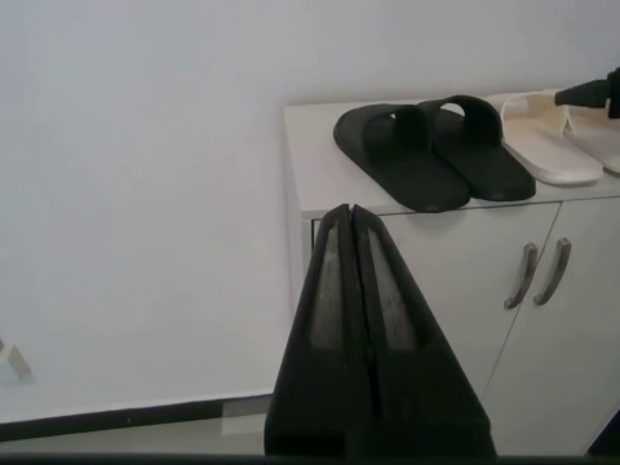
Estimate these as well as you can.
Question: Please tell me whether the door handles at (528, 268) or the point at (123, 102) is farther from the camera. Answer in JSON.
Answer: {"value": "point at (123, 102)"}

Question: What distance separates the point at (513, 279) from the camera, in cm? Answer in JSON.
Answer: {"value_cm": 42.4}

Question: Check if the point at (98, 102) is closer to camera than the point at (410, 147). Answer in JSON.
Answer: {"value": false}

